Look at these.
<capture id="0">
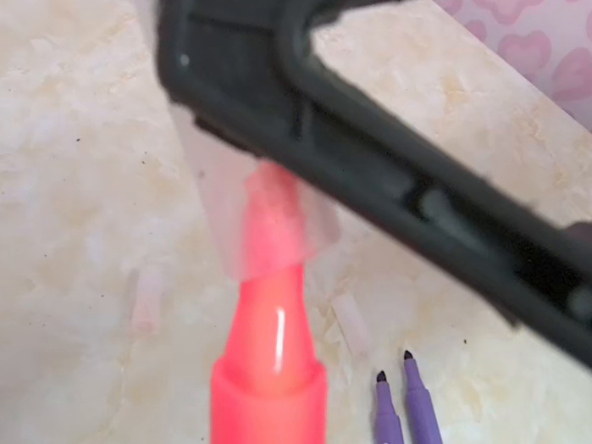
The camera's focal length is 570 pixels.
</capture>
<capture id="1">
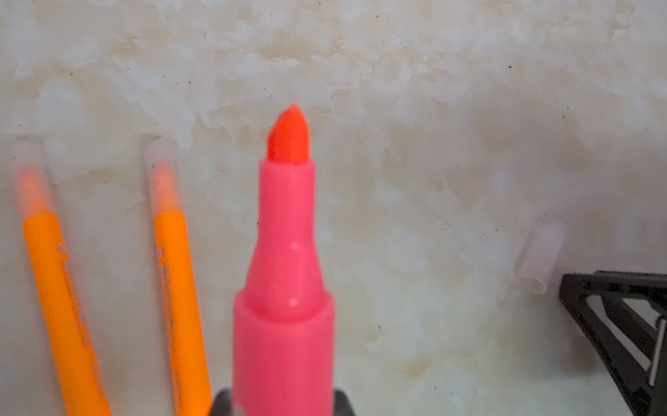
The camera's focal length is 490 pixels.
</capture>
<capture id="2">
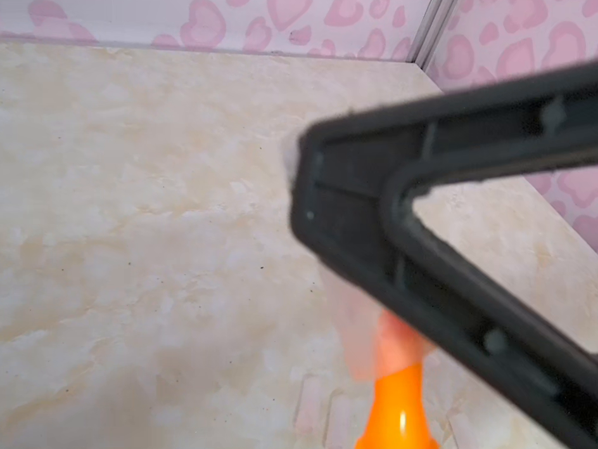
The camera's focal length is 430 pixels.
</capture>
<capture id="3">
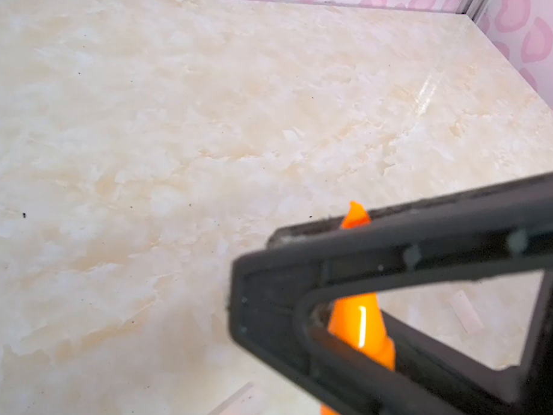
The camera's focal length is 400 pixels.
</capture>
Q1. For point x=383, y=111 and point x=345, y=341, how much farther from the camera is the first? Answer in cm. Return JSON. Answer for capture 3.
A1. {"result_cm": 41}

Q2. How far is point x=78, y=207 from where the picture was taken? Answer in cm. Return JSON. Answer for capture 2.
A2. {"result_cm": 38}

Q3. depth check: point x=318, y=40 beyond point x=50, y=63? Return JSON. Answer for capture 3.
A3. {"result": true}

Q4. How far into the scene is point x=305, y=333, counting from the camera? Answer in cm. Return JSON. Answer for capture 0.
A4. {"result_cm": 7}

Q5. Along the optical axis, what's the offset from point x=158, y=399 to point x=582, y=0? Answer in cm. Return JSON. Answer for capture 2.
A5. {"result_cm": 30}

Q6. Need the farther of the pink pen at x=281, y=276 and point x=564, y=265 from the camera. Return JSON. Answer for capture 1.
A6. {"result": "point x=564, y=265"}

